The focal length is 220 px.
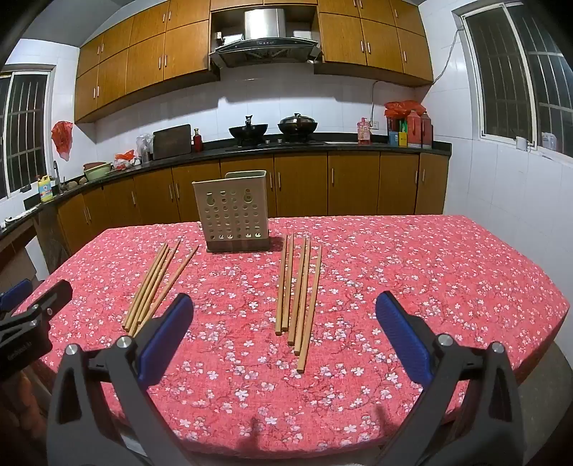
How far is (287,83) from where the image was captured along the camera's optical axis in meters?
1.713

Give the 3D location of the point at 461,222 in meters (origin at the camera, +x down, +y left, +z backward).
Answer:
(-0.035, -0.542, -0.516)

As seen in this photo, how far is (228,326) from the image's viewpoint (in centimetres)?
25.1

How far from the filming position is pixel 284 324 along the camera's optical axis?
24.5cm

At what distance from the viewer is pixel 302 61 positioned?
1.601 m

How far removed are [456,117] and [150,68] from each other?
8.770 feet

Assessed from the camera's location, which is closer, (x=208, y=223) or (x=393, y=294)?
(x=393, y=294)

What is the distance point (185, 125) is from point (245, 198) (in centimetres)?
192.1

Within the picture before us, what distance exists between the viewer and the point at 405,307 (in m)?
0.256

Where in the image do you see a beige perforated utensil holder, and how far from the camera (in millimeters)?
[233,212], 393 millimeters

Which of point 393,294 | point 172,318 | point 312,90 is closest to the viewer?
point 172,318

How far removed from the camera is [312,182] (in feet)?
5.093

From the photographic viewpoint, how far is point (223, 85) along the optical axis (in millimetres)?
1679

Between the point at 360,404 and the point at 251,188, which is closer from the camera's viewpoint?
the point at 360,404

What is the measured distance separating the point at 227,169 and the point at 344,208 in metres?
0.921

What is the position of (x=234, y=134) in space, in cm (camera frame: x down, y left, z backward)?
(-79.0, 40.3, -159.2)

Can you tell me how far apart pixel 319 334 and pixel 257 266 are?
174 millimetres

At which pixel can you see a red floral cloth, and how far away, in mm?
(430, 280), 300 mm

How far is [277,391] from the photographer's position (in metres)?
0.171
